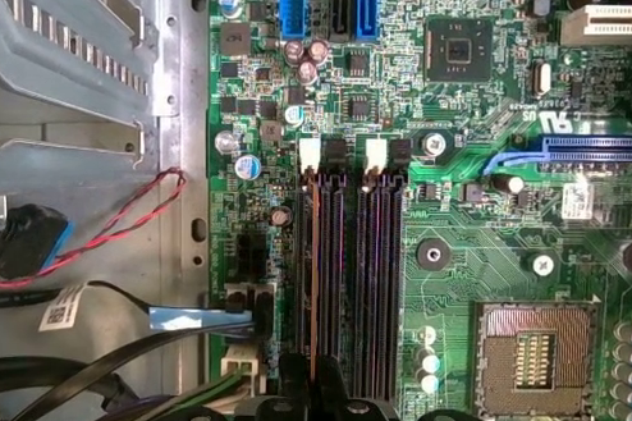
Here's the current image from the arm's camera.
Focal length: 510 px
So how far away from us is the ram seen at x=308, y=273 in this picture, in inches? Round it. Around 7 inches
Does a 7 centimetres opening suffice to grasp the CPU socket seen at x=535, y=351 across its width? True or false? True
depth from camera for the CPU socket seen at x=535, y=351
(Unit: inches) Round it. Around 7 inches
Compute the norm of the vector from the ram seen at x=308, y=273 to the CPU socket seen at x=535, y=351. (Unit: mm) Around 89 millimetres
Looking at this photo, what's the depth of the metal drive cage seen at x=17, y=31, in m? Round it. Around 0.09 metres
